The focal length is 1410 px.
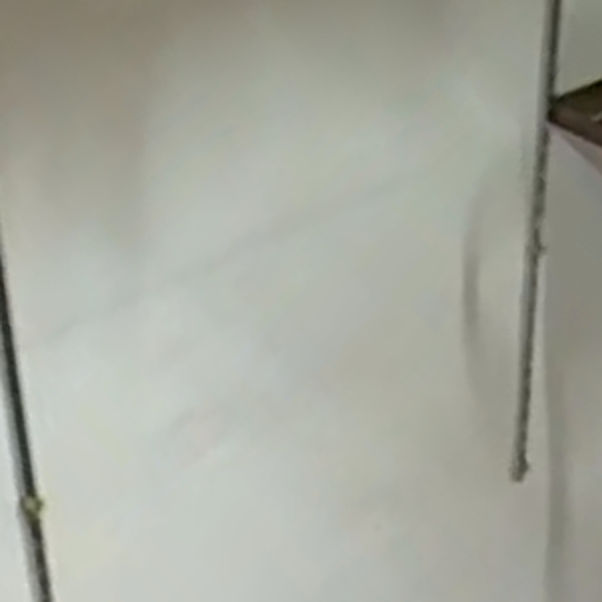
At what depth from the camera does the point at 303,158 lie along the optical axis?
1.04 metres

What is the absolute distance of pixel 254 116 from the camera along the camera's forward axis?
99.0 centimetres

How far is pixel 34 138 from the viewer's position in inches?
33.57

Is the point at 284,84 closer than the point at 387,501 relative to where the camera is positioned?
Yes

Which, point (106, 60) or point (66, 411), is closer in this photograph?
point (106, 60)

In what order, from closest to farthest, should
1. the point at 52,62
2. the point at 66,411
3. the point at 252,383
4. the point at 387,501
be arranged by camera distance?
the point at 52,62, the point at 66,411, the point at 252,383, the point at 387,501

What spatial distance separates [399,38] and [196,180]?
19.7 centimetres

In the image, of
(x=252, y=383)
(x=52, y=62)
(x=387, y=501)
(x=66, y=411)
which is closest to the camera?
(x=52, y=62)

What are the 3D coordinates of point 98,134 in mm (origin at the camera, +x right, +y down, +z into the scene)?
(-126, -104, 889)

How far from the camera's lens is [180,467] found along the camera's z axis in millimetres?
1084

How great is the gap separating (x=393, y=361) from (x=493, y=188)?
0.569 ft

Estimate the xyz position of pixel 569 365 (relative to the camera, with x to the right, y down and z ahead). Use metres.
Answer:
(0.280, 0.068, 1.476)

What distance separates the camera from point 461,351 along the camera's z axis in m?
1.27

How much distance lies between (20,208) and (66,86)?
0.08 metres

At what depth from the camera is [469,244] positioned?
1.20 metres

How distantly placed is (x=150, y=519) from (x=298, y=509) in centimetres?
18.8

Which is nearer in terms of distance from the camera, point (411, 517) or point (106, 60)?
point (106, 60)

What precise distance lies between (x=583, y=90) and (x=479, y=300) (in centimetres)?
20.8

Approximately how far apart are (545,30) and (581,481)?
62.4 centimetres

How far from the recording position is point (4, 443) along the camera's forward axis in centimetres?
98.1

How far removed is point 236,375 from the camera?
107.6 cm

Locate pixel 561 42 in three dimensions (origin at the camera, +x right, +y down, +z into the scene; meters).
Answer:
(0.217, -0.215, 1.158)

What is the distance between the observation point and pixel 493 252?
1224 mm
